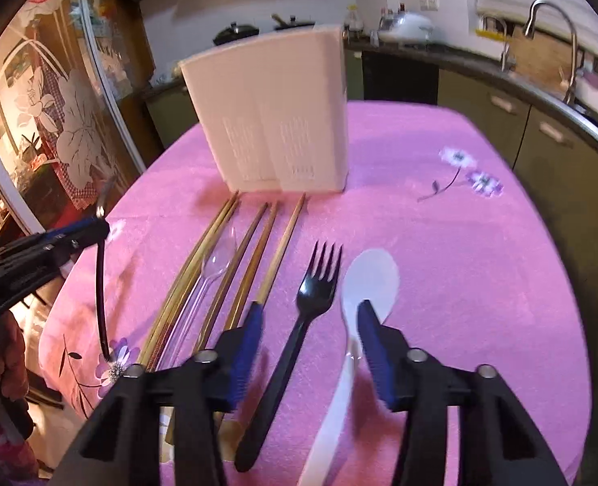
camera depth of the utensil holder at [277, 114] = 19 cm
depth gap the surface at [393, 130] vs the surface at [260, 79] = 17 cm
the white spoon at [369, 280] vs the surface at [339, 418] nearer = The surface at [339, 418]
